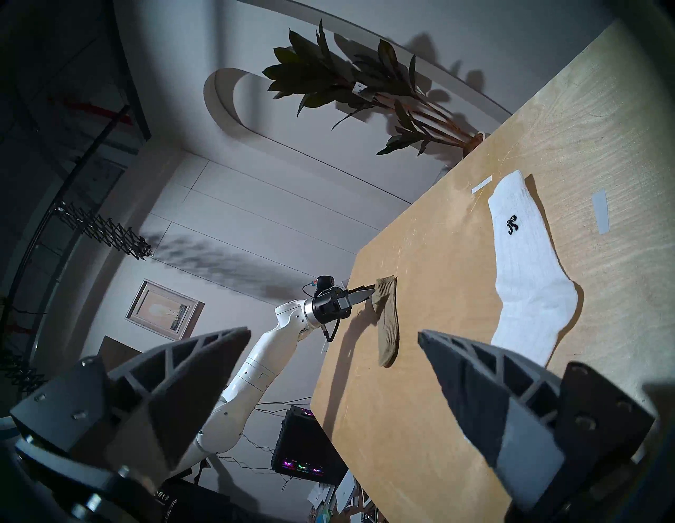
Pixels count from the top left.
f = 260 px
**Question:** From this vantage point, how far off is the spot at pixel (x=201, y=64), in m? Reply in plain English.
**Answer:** Relative to the camera, the spot at pixel (x=201, y=64) sits at a depth of 1.647 metres.

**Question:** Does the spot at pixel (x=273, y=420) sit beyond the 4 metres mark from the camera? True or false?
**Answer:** false

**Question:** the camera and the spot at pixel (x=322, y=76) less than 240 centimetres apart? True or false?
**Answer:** true

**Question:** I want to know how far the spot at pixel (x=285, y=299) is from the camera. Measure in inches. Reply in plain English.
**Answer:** The estimated depth of the spot at pixel (x=285, y=299) from the camera is 97.5 inches.

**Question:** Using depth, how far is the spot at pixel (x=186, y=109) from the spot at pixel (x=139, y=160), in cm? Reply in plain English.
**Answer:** In the real scene, the spot at pixel (x=186, y=109) and the spot at pixel (x=139, y=160) are separated by 86.8 centimetres, point to point.

